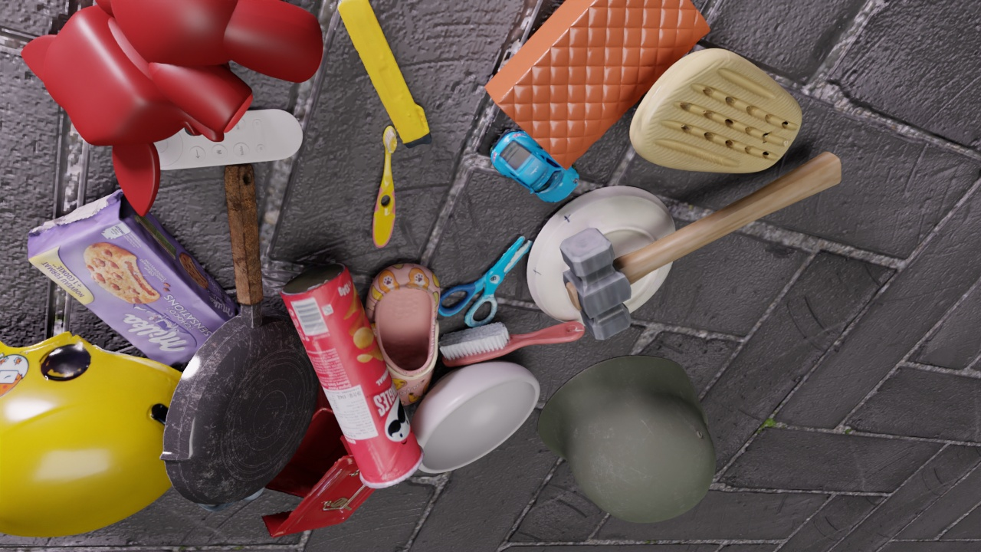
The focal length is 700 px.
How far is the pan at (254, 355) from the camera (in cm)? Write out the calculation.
Opposite edges: (252, 168), (176, 491)
True size across the view ≈ 31.9 cm
Size in pixels = sqrt((252 - 176)^2 + (491 - 168)^2) = 332 px
Distance = focal length * true size / size in pixels = 700 * 31.9 / 332 = 67.3 cm
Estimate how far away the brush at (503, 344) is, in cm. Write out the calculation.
Opposite edges: (441, 352), (581, 323)
True size across the view ≈ 16.5 cm
Size in pixels = sqrt((581 - 441)^2 + (352 - 323)^2) = 143 px
Distance = focal length * true size / size in pixels = 700 * 16.5 / 143 = 80.8 cm
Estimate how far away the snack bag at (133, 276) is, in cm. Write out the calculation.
Opposite edges: (46, 221), (200, 347)
True size across the view ≈ 18.5 cm
Size in pixels = sqrt((200 - 46)^2 + (347 - 221)^2) = 199 px
Distance = focal length * true size / size in pixels = 700 * 18.5 / 199 = 65.1 cm
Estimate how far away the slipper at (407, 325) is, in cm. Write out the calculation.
Opposite edges: (408, 262), (404, 406)
True size across the view ≈ 15.8 cm
Size in pixels = sqrt((408 - 404)^2 + (406 - 262)^2) = 144 px
Distance = focal length * true size / size in pixels = 700 * 15.8 / 144 = 76.8 cm
